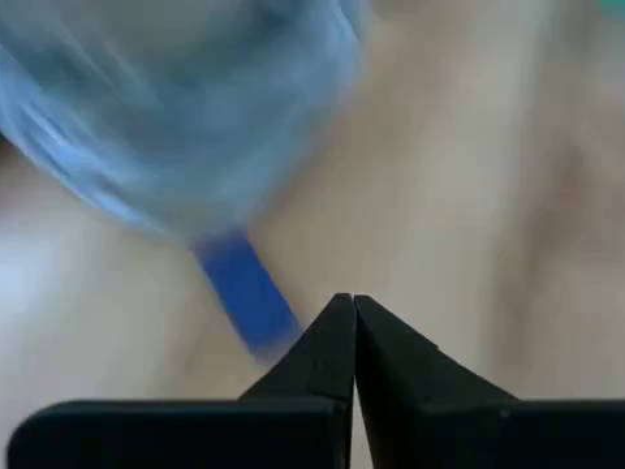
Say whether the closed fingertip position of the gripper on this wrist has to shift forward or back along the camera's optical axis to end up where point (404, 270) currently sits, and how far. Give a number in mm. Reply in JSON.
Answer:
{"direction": "forward", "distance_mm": 44}

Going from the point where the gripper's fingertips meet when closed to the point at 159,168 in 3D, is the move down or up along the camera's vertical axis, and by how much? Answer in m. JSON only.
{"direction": "up", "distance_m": 0.047}

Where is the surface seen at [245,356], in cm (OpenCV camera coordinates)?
(-2.3, 4.1, 14.3)

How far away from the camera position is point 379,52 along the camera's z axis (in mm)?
220

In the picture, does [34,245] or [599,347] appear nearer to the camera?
[599,347]

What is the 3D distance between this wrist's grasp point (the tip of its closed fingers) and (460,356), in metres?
0.050

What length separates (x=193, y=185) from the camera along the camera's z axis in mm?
175

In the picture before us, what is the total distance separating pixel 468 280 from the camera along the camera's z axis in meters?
0.149

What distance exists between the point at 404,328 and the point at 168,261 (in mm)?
111

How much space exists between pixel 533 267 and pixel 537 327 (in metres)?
0.022

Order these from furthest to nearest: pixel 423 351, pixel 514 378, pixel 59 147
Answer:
pixel 59 147 > pixel 514 378 > pixel 423 351

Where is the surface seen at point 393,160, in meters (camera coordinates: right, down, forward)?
(0.035, -0.031, 0.181)

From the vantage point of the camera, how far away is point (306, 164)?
0.606 feet

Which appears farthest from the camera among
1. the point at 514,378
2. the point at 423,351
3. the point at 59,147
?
the point at 59,147

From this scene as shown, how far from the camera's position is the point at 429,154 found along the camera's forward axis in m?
0.181

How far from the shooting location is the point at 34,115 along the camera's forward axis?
0.527ft

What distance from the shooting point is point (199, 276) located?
0.161 meters

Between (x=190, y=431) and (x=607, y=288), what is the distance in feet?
0.506

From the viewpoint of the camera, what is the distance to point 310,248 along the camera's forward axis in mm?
162

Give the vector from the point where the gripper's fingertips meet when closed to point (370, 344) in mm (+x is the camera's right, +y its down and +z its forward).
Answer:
(1, 1, -30)

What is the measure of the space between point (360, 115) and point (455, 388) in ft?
0.518

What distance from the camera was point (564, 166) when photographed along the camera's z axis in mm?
171

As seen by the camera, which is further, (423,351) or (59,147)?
(59,147)

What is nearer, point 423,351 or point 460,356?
point 423,351

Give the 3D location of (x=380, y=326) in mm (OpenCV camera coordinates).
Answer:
(14, 19, 85)

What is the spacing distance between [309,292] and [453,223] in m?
0.061

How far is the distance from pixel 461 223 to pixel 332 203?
0.051 metres
